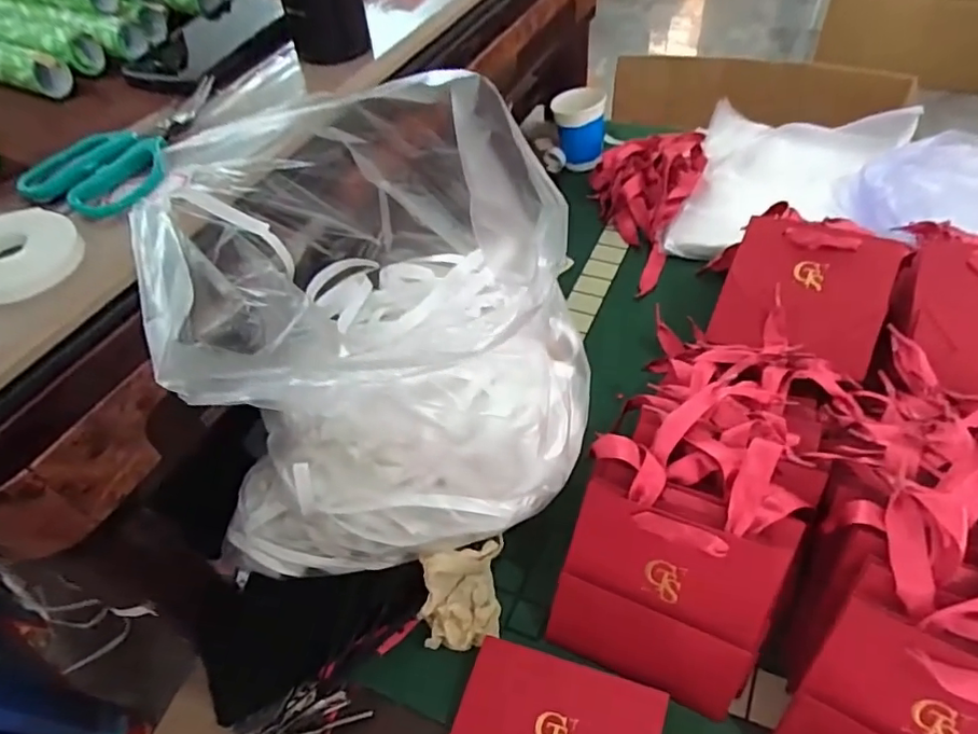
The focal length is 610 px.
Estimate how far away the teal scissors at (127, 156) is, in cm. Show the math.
Edge pixels: (16, 188), (212, 89)
Real span parallel to the image plane ≈ 15.5 cm
Span in pixels = √((212 − 16)² + (188 − 89)²) = 220 px
Depth = focal length × real span / span in pixels = 610 × 15.5 / 220 = 43.0 cm
